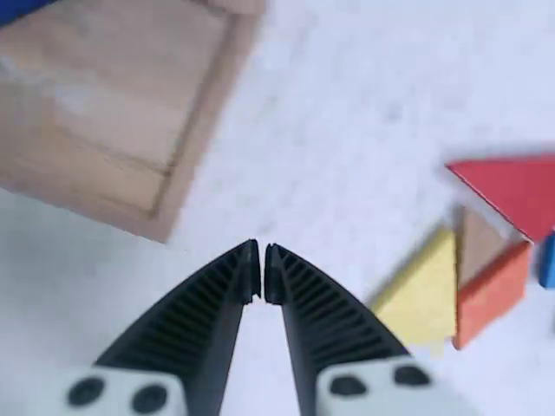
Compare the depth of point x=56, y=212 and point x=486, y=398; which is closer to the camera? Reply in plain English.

Point x=56, y=212 is in front.

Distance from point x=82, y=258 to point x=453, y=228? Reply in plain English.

20.7 centimeters

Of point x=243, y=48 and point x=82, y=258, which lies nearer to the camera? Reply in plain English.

Point x=243, y=48.

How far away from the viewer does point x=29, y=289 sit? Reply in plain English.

22.9 centimeters or so.

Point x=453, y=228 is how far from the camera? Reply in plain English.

I'd say 21.6 centimeters.

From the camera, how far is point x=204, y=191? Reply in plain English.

It's roughly 21.3 centimeters from the lens.

